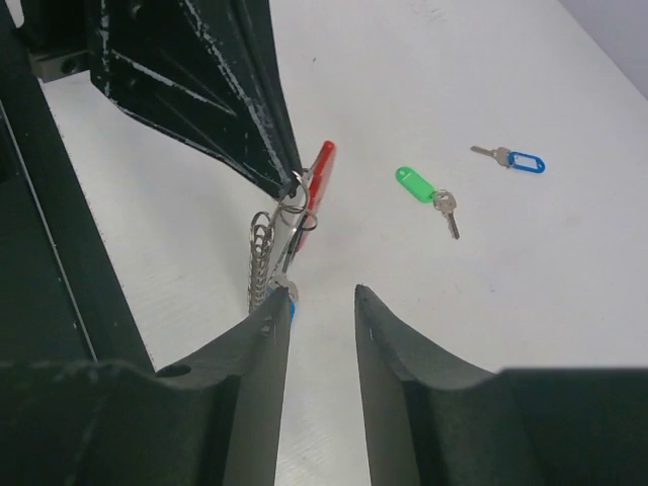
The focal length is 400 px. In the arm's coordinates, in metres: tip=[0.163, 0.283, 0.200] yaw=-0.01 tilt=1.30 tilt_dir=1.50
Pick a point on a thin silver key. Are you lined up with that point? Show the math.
Thin silver key: pixel (443, 201)
Going straight down, the gripper lands at: (278, 360)
Offset right in the image: about 0.163 m
Offset up in the image: about 0.162 m
Image right, in the arm's axes = (cos(yaw), sin(yaw)) = (cos(-0.01), sin(-0.01)) = (1.000, -0.010)
Image up, in the arm's axes = (-sin(yaw), cos(yaw)) = (0.010, 1.000)
Move = offset right * image right + offset up * image up = 0.163 * (1.000, -0.010) + 0.162 * (0.010, 1.000) = (0.165, 0.160) m
Target = tip + move = (0.163, 0.283) + (0.165, 0.160) = (0.328, 0.443) m
Distance to move = sqrt(0.165^2 + 0.160^2) = 0.230 m
Lined up (within 0.02 m)? 0.230 >= 0.02, so no
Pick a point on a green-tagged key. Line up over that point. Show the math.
Green-tagged key: pixel (419, 187)
Going straight down, the gripper lands at: (278, 360)
Offset right in the image: about 0.136 m
Offset up in the image: about 0.173 m
Image right, in the arm's axes = (cos(yaw), sin(yaw)) = (cos(-0.01), sin(-0.01)) = (1.000, -0.010)
Image up, in the arm's axes = (-sin(yaw), cos(yaw)) = (0.010, 1.000)
Move = offset right * image right + offset up * image up = 0.136 * (1.000, -0.010) + 0.173 * (0.010, 1.000) = (0.138, 0.172) m
Target = tip + move = (0.163, 0.283) + (0.138, 0.172) = (0.301, 0.455) m
Distance to move = sqrt(0.138^2 + 0.172^2) = 0.221 m
Lined up already (within 0.02 m)? 0.221 >= 0.02, so no
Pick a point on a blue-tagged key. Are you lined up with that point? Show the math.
Blue-tagged key: pixel (509, 159)
Going straight down, the gripper lands at: (278, 360)
Offset right in the image: about 0.254 m
Offset up in the image: about 0.227 m
Image right, in the arm's axes = (cos(yaw), sin(yaw)) = (cos(-0.01), sin(-0.01)) = (1.000, -0.010)
Image up, in the arm's axes = (-sin(yaw), cos(yaw)) = (0.010, 1.000)
Move = offset right * image right + offset up * image up = 0.254 * (1.000, -0.010) + 0.227 * (0.010, 1.000) = (0.256, 0.224) m
Target = tip + move = (0.163, 0.283) + (0.256, 0.224) = (0.419, 0.507) m
Distance to move = sqrt(0.256^2 + 0.224^2) = 0.340 m
Lined up (within 0.02 m)? 0.340 >= 0.02, so no
